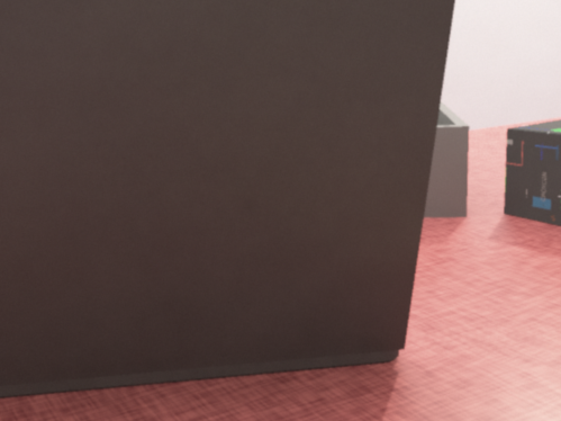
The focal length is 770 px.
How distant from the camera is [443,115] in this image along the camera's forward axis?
717mm

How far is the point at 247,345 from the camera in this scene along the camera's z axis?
35.7 centimetres

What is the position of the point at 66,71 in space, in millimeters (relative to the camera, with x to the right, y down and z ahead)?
(-77, -50, 273)

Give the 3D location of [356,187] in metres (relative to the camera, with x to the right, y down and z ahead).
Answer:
(0.031, -0.009, 0.320)

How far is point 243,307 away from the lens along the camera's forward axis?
34.5cm

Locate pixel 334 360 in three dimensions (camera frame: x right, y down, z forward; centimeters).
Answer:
(2.6, 7.2, 37.1)

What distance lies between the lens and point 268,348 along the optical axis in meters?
0.360

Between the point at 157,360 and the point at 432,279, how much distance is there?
21.0cm

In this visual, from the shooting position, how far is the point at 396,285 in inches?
13.87

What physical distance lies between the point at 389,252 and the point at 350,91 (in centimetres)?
8.1

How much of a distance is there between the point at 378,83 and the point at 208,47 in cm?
6.7

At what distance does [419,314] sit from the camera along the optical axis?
43.9 cm

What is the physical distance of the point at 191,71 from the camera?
0.922ft

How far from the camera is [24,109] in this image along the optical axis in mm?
278

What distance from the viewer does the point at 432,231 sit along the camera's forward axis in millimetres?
606
